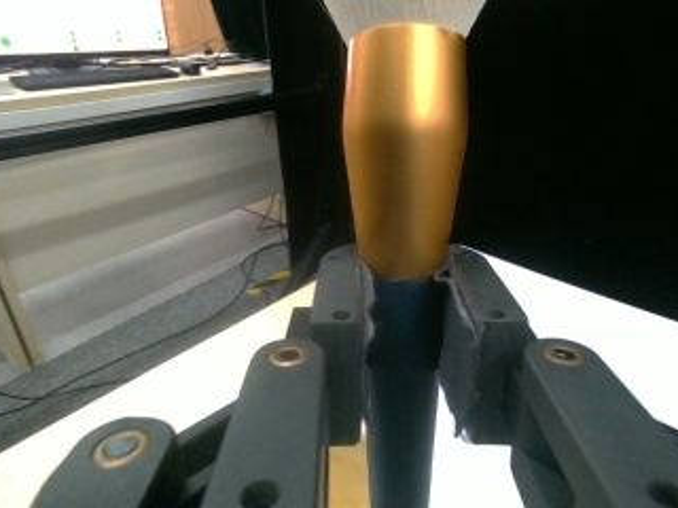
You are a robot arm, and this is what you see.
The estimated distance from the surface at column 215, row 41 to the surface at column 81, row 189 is 1.01 m.
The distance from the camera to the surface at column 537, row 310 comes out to 0.48 m.
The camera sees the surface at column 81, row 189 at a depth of 1.27 m.
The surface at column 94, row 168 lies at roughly 1.28 m from the camera.
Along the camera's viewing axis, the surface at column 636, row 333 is 0.45 m out.
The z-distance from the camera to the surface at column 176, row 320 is 1.55 m.
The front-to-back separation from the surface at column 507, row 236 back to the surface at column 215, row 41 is 0.96 m.
